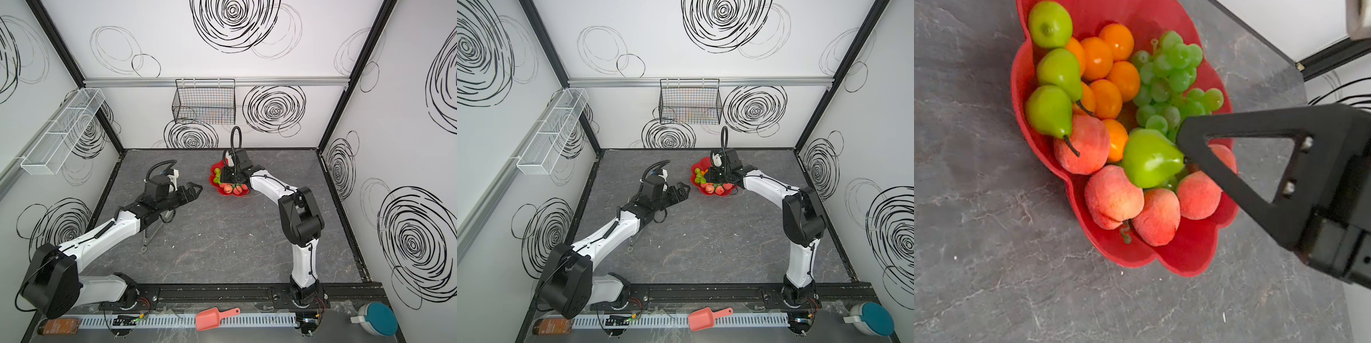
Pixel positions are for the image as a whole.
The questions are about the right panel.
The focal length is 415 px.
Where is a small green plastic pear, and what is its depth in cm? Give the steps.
Position in the image: (1150, 158)
Opposite edges: (1128, 139), (1170, 180)
Size in the image = sqrt((1170 - 1128)^2 + (180 - 139)^2) = 59 px
Real size ≈ 4.4 cm
Distance = focal length * real size / size in the image = 415 * 4.4 / 59 = 30.9 cm
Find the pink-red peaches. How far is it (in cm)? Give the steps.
Position in the image: (1113, 200)
Opposite edges: (1091, 177), (1130, 218)
Size in the image = sqrt((1130 - 1091)^2 + (218 - 177)^2) = 57 px
Real size ≈ 3.9 cm
Distance = focal length * real size / size in the image = 415 * 3.9 / 57 = 28.4 cm
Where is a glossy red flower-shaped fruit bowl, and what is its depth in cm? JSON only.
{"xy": [1188, 262], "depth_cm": 32.9}
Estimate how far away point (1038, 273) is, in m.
0.287
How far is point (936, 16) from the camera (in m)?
0.279
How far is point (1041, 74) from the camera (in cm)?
28.3
